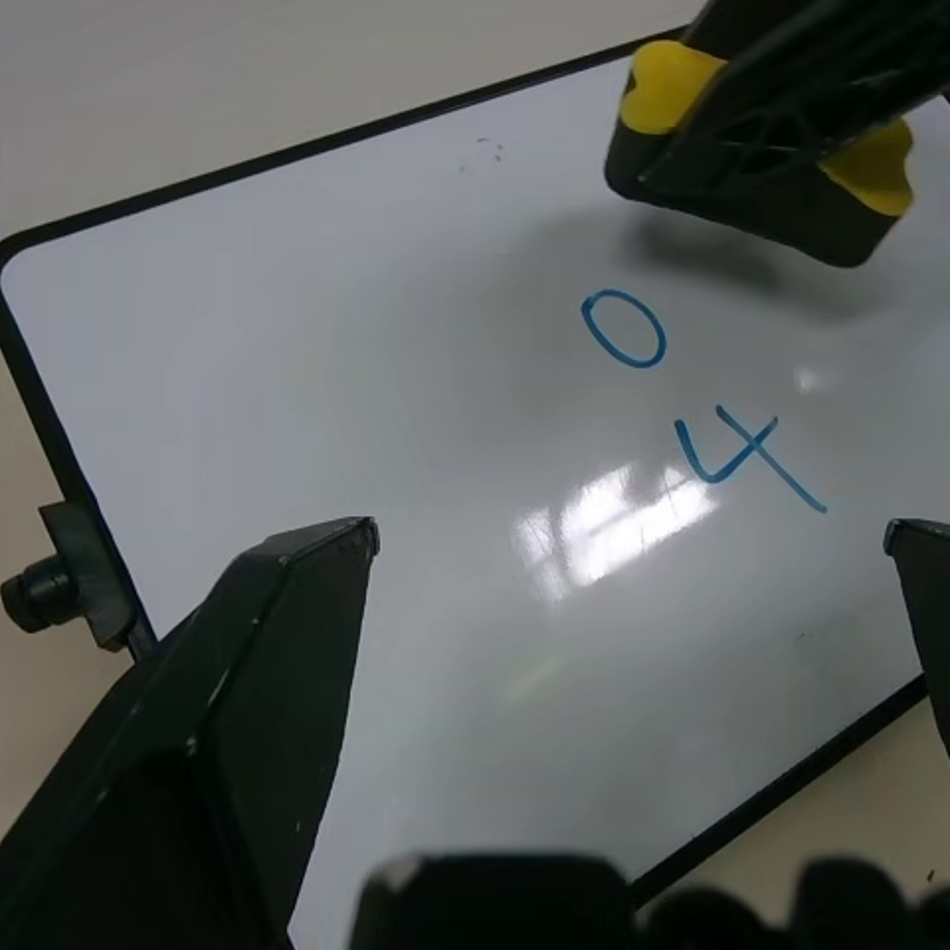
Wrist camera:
how wide would u say the small knob @ (38, 586) is
(in mm)
14 mm

Give me the depth of the thin blue handwritten digits @ (755, 442). (in mm)
201 mm

The small knob @ (38, 586) and the black underside @ (834, 230): distance? (in mm)
185 mm

what depth is the small knob @ (38, 586) at
(in mm)
158 mm

